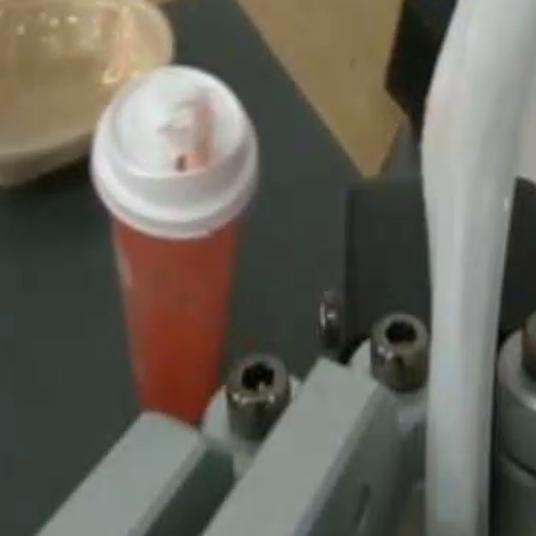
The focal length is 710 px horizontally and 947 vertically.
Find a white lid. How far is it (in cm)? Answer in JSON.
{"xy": [176, 139], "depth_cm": 36.0}
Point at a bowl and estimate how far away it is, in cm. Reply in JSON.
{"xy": [2, 92], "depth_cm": 59.4}
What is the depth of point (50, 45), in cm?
61.6
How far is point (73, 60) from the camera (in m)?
0.620
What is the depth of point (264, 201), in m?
0.613
